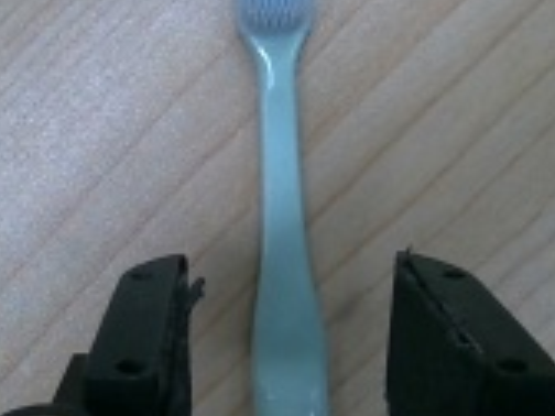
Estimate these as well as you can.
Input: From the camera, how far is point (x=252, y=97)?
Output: about 12.2 cm
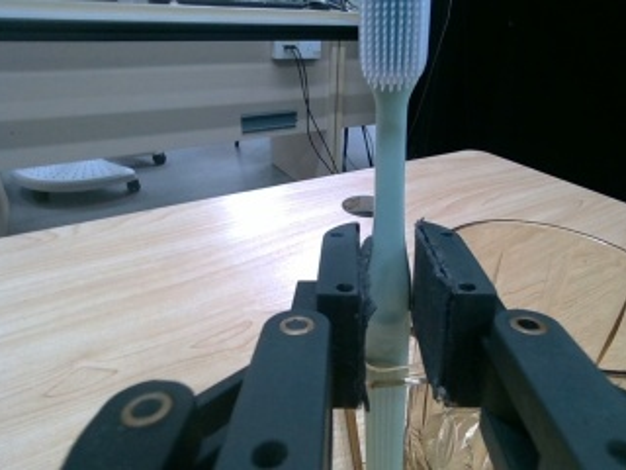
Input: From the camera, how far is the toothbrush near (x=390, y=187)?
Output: about 8.7 cm
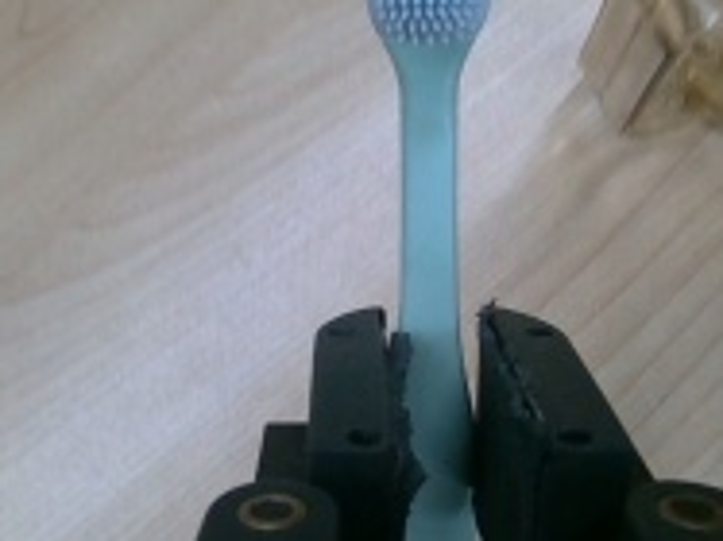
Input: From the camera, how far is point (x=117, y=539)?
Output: about 21.7 cm
